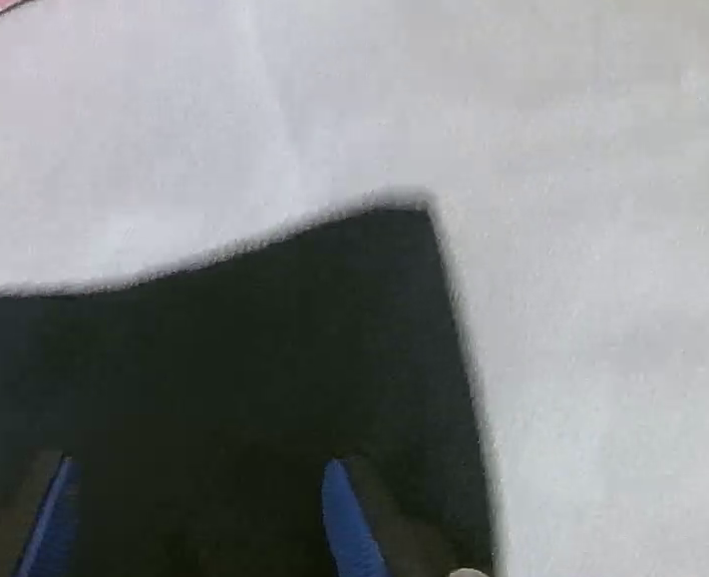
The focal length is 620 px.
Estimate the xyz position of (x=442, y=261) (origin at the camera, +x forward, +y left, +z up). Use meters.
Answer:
(0.189, -0.027, 0.008)

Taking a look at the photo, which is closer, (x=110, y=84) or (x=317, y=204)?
(x=317, y=204)

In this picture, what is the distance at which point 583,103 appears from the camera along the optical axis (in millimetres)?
211

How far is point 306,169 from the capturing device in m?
0.223

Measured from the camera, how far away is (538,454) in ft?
0.519

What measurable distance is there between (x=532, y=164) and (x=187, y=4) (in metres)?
0.211

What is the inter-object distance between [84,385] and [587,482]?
6.18 inches

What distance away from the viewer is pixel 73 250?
23.1cm

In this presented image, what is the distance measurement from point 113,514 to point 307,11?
23.3cm

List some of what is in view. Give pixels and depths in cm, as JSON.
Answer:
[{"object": "sheet", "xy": [650, 229], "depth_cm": 18.2}]

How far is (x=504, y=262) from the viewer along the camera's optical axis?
0.188 meters

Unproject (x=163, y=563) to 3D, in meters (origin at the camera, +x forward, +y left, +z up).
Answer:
(0.148, 0.049, -0.074)

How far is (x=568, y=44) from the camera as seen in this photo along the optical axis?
227 millimetres

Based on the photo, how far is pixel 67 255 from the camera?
230 mm

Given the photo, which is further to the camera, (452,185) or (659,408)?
(452,185)

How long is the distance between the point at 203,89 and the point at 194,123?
0.070 feet

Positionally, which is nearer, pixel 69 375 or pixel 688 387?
pixel 688 387

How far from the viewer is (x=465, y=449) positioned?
15.6cm
